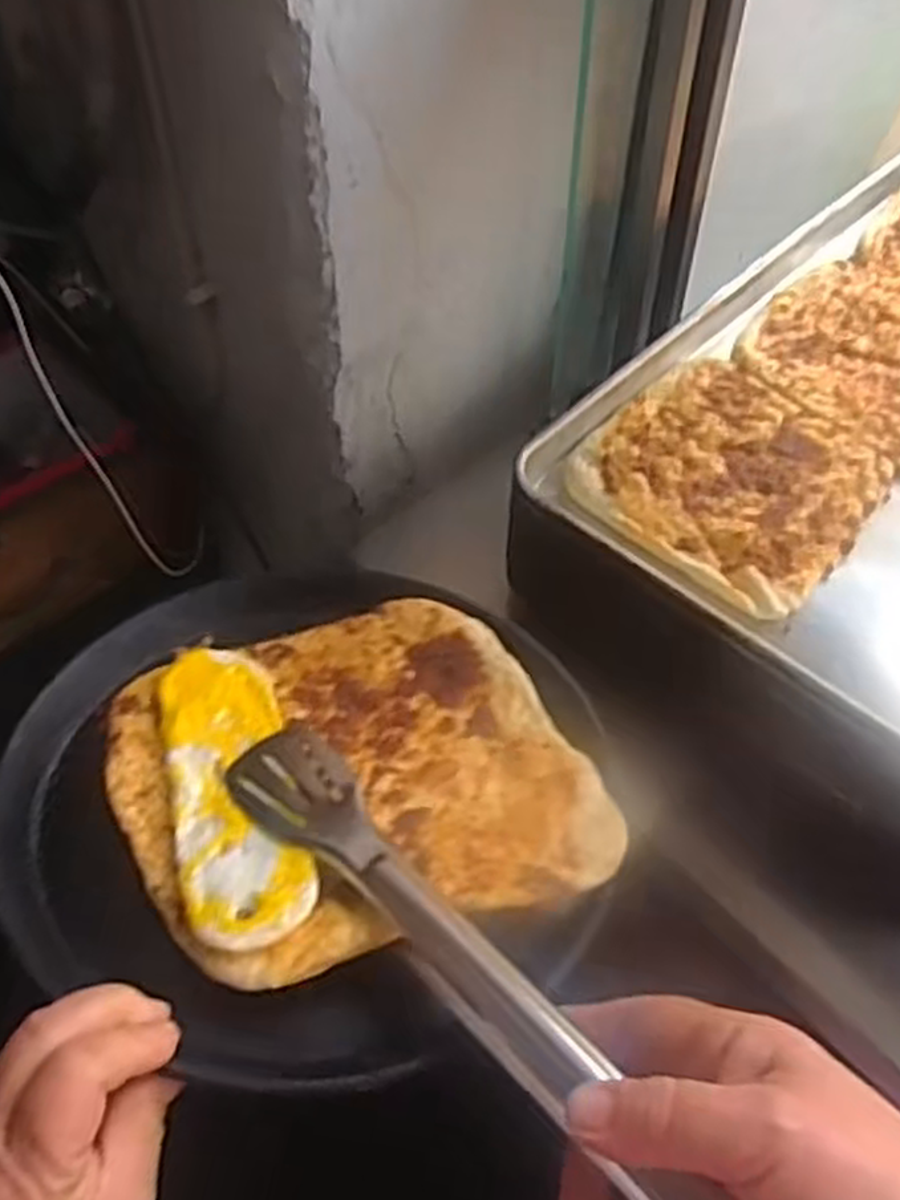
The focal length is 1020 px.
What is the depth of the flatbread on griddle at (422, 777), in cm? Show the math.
Endpoints: (141, 879), (590, 757)
True size ≈ 19.9 cm
Size in pixels = √((590 − 141)² + (879 − 757)²) = 465 px
Depth = focal length × true size / size in pixels = 1020 × 19.9 / 465 = 43.7 cm
